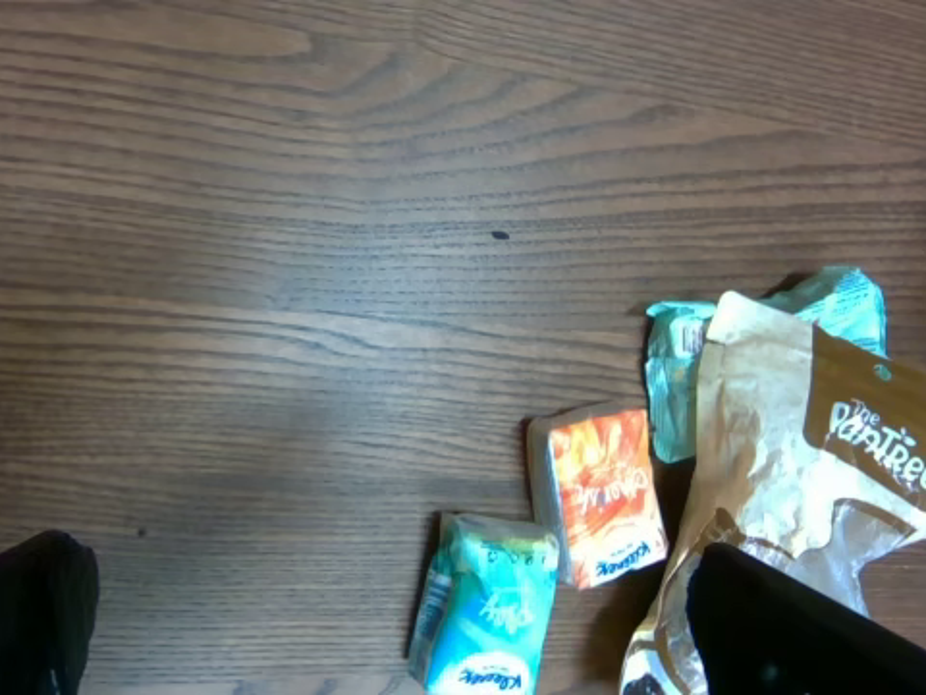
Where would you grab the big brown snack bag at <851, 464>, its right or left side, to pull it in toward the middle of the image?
left
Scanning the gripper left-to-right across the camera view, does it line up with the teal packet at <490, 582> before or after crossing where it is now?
after
